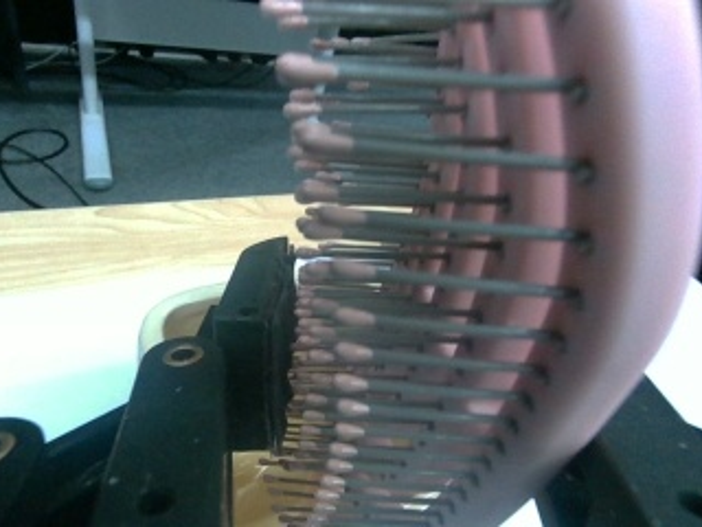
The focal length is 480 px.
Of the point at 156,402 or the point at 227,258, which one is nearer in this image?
the point at 156,402

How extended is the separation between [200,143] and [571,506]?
1570 millimetres

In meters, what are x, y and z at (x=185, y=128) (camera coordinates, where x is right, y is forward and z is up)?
(-0.546, 1.529, 0.444)

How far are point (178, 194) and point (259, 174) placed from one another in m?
0.270

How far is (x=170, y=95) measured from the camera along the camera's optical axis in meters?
1.653

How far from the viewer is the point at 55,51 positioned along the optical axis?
1.531 metres

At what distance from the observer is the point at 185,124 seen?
1.550 m

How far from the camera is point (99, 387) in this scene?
0.222 m

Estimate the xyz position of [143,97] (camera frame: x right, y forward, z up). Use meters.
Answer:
(-0.719, 1.597, 0.574)

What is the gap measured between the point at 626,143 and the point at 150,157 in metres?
1.497

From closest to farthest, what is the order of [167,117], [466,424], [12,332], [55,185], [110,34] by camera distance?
[466,424]
[12,332]
[55,185]
[110,34]
[167,117]

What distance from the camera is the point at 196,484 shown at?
0.048 m

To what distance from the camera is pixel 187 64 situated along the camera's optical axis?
1853mm

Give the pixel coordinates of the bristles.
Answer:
(400, 330)

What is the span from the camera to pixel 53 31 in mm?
1400

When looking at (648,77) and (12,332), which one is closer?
(648,77)

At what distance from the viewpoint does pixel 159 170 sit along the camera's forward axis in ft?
4.392

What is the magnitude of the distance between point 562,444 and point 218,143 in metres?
1.580
